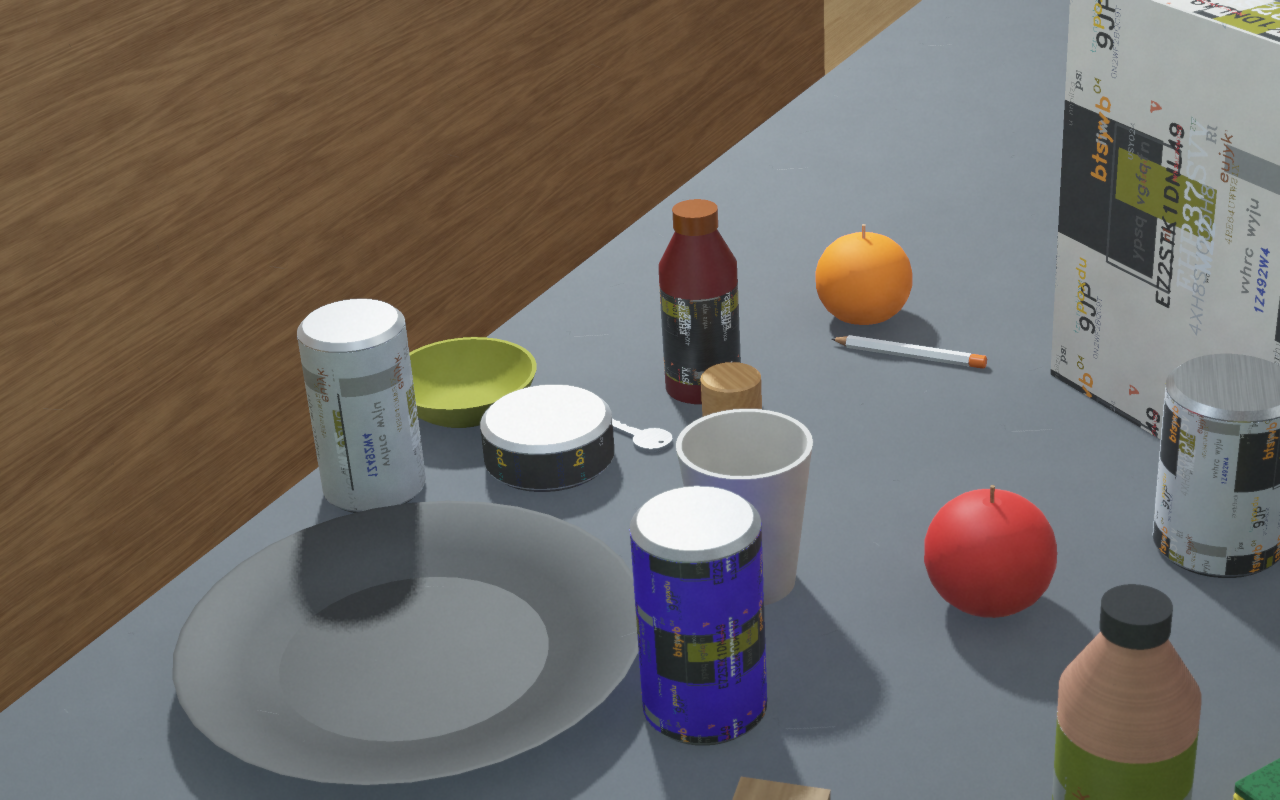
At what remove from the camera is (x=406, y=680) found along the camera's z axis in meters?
1.058

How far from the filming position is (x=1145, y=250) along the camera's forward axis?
1195mm

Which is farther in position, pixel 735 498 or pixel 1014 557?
pixel 1014 557

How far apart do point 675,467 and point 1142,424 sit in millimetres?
303

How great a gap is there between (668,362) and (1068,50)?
0.331 meters

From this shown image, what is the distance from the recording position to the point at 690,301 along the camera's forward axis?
127.4 centimetres

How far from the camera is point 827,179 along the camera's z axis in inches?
64.28

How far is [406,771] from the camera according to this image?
96.9cm

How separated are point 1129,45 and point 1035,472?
267 mm

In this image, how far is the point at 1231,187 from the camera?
1114mm

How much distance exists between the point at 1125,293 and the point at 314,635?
547 mm

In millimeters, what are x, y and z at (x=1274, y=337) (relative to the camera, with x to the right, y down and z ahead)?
(368, -36, 1119)

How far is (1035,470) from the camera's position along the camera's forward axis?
3.983ft

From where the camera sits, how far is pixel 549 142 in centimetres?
205.4

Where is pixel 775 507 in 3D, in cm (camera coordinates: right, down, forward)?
(7.5, 5.9, 106.5)

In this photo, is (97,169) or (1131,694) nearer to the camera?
(1131,694)

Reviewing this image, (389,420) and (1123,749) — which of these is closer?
(1123,749)
